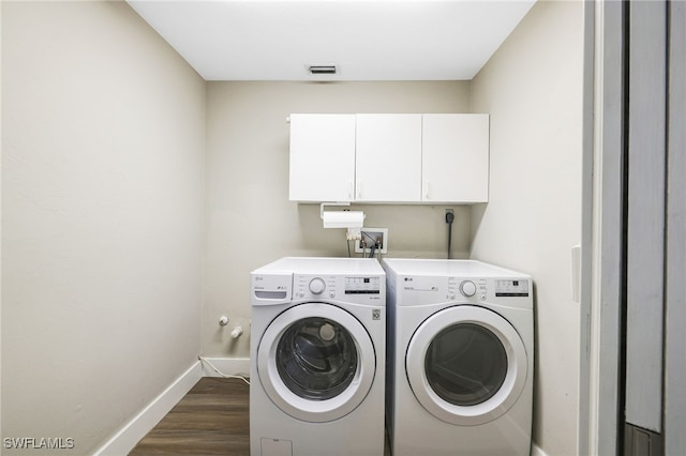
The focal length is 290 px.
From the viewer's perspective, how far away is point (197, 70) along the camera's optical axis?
2062 millimetres

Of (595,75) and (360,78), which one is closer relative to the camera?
(595,75)

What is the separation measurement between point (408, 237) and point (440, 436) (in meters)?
1.25

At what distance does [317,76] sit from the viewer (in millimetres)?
2109

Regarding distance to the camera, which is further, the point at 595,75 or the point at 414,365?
the point at 414,365

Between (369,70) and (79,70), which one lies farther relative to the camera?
(369,70)

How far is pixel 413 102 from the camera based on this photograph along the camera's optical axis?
7.13 ft

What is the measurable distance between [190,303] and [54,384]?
0.96 meters

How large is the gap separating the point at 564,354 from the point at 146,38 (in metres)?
2.58

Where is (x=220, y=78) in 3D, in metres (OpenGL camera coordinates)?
(-0.93, 1.13, -2.18)

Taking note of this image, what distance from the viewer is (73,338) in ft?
3.85

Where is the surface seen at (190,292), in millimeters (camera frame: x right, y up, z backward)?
(-1094, -464, -2059)

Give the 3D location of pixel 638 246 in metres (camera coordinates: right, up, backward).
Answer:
(0.41, -0.03, -0.40)

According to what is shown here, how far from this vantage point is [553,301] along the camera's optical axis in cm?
127

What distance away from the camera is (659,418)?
0.39m

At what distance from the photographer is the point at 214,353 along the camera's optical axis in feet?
7.27

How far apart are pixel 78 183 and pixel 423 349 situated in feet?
5.43

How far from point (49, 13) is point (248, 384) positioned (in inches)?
87.6

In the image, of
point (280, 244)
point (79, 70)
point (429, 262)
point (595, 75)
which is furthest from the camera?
point (280, 244)

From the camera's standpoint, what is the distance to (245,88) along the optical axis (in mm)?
2209

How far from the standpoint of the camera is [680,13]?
1.26ft

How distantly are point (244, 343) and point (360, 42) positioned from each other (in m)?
2.22

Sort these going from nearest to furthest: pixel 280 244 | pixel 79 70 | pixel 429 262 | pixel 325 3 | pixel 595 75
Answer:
pixel 595 75 < pixel 79 70 < pixel 325 3 < pixel 429 262 < pixel 280 244
